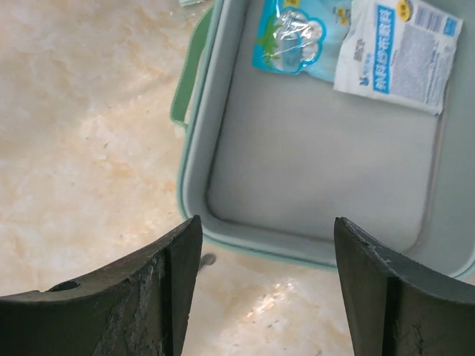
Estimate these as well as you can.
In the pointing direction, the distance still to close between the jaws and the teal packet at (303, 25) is twenty-one centimetres.
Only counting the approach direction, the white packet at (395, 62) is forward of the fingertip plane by eighteen centimetres.
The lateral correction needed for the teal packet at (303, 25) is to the right.
